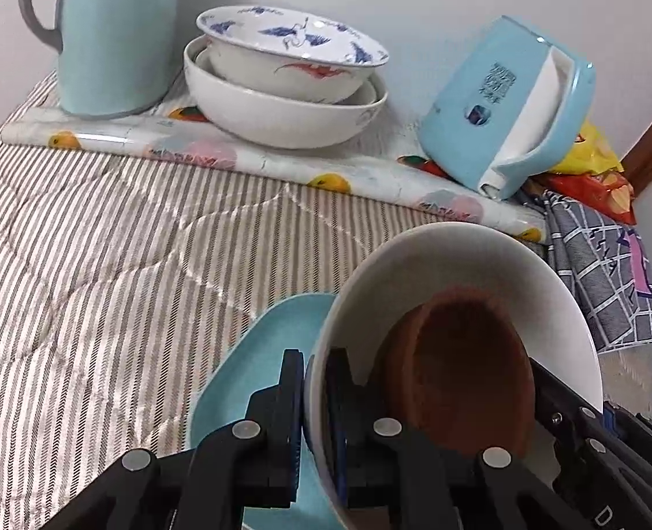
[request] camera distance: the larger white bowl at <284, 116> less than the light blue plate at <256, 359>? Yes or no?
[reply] No
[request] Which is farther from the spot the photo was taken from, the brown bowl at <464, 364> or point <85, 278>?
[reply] Between the brown bowl at <464, 364> and point <85, 278>, the one lying at greater depth is point <85, 278>.
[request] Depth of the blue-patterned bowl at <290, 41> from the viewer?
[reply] The camera sees the blue-patterned bowl at <290, 41> at a depth of 34.3 cm.
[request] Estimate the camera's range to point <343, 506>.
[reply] From the viewpoint of this photo, point <343, 506> is 7.4 cm away.
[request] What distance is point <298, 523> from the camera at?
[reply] In camera coordinates, point <298, 523> has a depth of 14.9 cm.
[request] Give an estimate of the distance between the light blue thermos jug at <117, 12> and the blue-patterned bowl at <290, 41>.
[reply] A straight line from the light blue thermos jug at <117, 12> to the blue-patterned bowl at <290, 41> would be 19.8 cm long.
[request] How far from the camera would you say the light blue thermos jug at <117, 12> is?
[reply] Relative to the camera, the light blue thermos jug at <117, 12> sits at a depth of 20.5 cm.
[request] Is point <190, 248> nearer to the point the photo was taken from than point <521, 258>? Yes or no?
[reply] No
